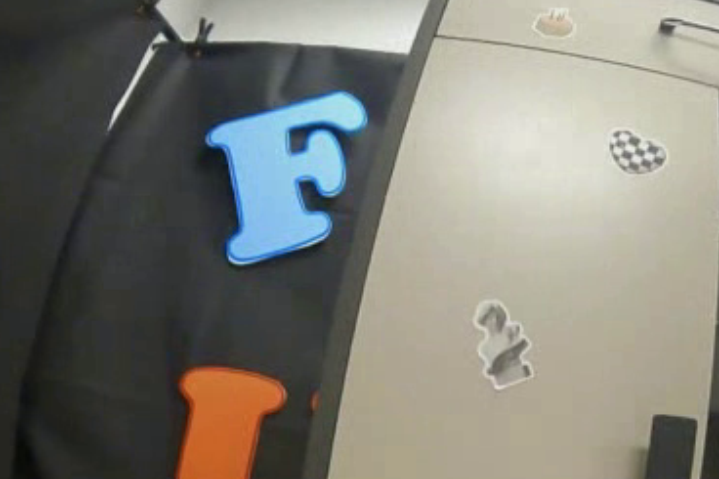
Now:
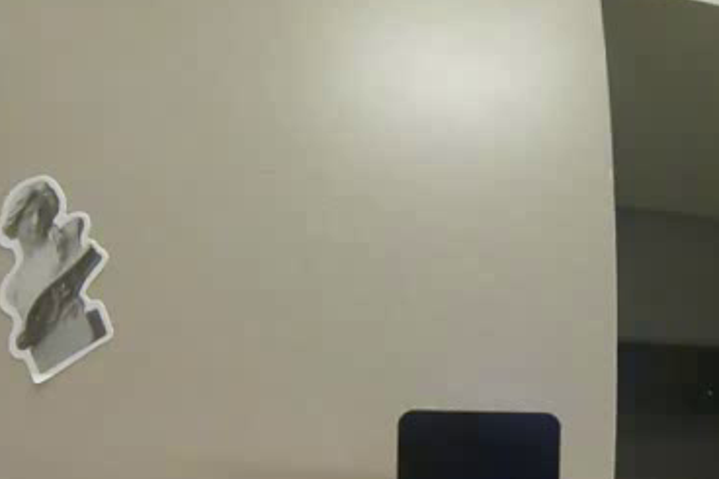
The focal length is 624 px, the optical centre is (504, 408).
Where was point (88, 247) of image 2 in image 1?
[526, 341]
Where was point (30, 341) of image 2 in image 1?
[496, 373]
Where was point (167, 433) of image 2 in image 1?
[557, 417]
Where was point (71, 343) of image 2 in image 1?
[518, 377]
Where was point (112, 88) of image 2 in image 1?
[528, 269]
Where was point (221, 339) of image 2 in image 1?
[582, 386]
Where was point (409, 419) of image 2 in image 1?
[661, 419]
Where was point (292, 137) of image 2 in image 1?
[609, 313]
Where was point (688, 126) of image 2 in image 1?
out of view
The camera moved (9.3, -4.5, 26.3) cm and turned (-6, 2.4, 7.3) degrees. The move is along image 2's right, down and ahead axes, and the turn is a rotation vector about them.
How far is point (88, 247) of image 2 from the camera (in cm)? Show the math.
In image 1: (526, 341)
Lens distortion: too large to triangulate
Depth by eye ≈ 12.7 cm
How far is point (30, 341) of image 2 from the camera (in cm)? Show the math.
In image 1: (496, 373)
Lens distortion: too large to triangulate
Depth by eye ≈ 12.5 cm
